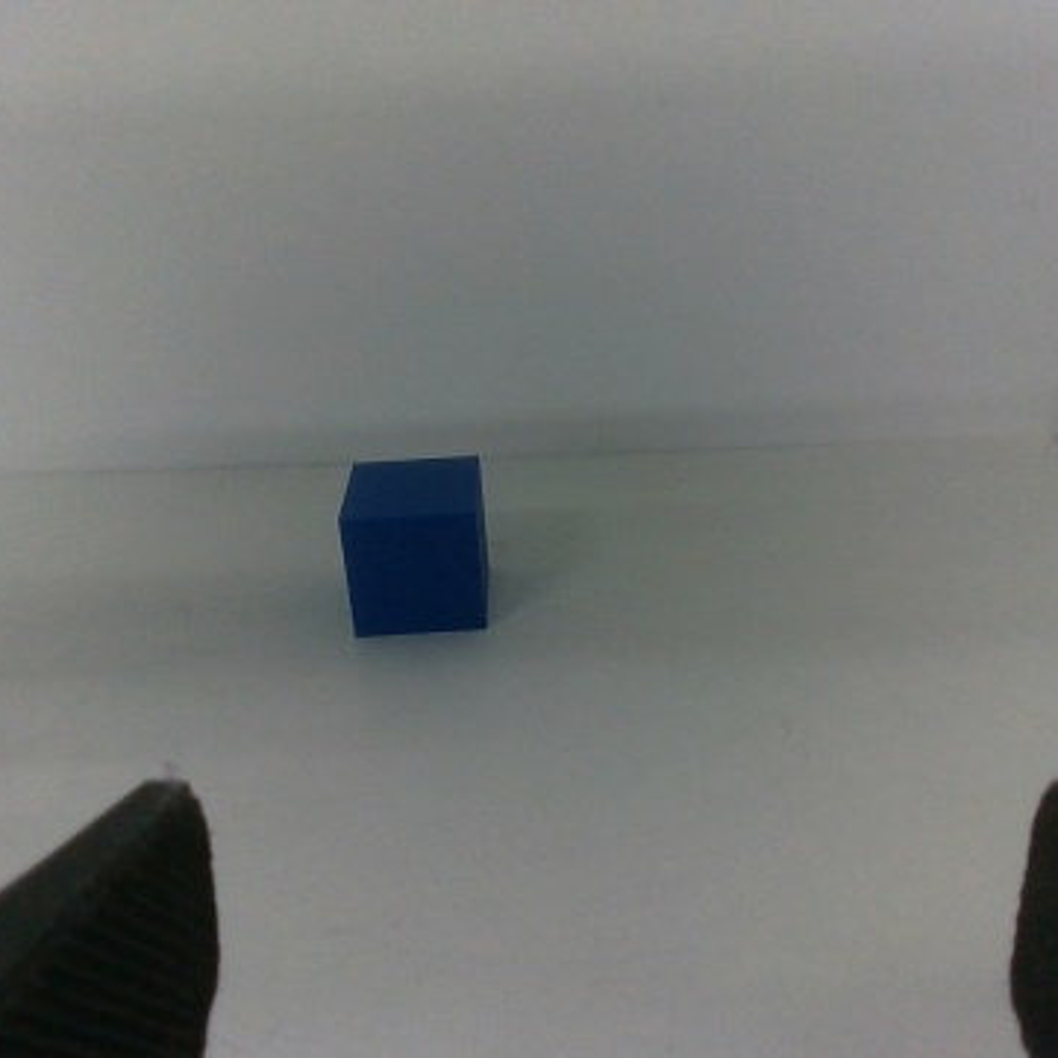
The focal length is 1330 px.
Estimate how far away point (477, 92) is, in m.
0.593
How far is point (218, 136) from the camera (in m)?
0.604
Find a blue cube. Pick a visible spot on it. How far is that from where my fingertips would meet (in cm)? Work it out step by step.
Where the fingertips would meet: at (621, 880), depth ≈ 11.9 cm
Blue cube: at (412, 527), depth ≈ 48.5 cm
Ahead = object depth - fingertip depth = 48.5 - 11.9 = 36.6 cm
Right of the fingertips ≈ -5.6 cm
Down from the fingertips ≈ -3.1 cm
Straight-line distance = √(ahead² + right² + down²) = √(36.6² + (-5.6)² + (-3.1)²) = 37.2 cm
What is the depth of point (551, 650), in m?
0.497
